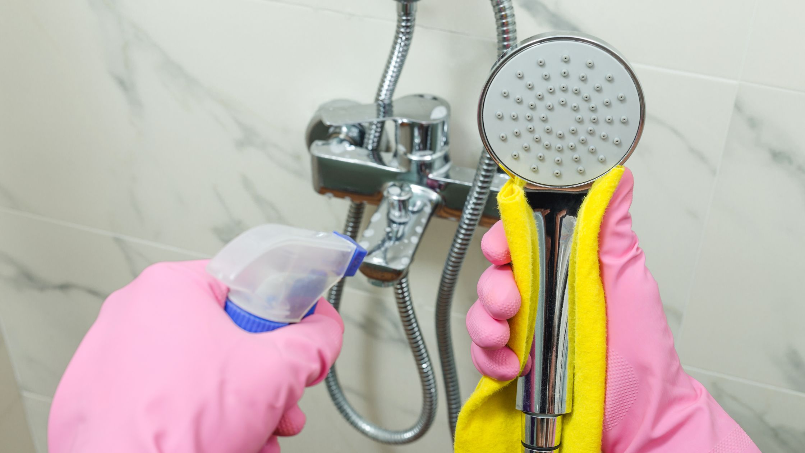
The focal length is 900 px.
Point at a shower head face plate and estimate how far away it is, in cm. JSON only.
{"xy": [560, 111], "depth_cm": 38.6}
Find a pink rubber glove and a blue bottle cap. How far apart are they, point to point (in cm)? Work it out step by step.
Pink rubber glove: pixel (186, 371), depth ≈ 43.2 cm
Blue bottle cap: pixel (253, 320), depth ≈ 45.1 cm
Gap across the image ≈ 3.7 cm
Depth gap = 45.1 - 43.2 = 1.9 cm
Total distance = sqrt(gap across the image^2 + depth gap^2) = sqrt(3.7^2 + 1.9^2) = 4.2 cm
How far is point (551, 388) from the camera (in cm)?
41.8
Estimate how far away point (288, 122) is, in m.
0.58
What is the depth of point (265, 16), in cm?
54.9
